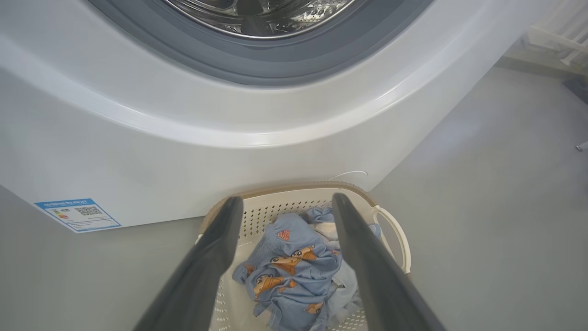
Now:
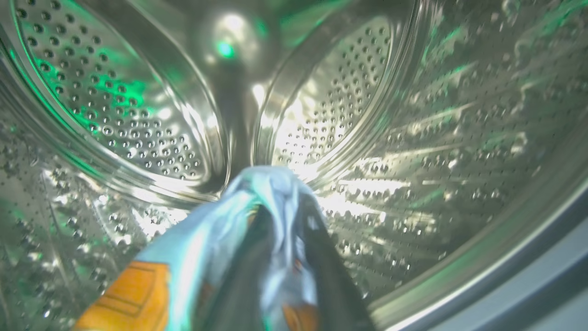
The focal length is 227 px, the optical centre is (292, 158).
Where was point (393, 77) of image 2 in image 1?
out of view
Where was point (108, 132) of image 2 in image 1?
out of view
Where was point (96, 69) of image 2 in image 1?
out of view
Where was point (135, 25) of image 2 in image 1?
out of view
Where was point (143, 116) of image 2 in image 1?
out of view
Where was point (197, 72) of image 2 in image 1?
out of view
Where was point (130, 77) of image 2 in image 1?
out of view
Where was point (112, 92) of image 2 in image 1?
out of view
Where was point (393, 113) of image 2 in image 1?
out of view
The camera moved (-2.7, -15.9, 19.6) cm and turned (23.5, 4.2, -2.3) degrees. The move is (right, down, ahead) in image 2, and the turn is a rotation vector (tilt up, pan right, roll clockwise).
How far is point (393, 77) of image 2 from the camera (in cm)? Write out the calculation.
Match in image 1: out of view, so can't triangulate
Depth by eye ≈ 35.0 cm
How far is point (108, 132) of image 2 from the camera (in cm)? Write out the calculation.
Match in image 1: out of view, so can't triangulate
Depth by eye ≈ 30.7 cm
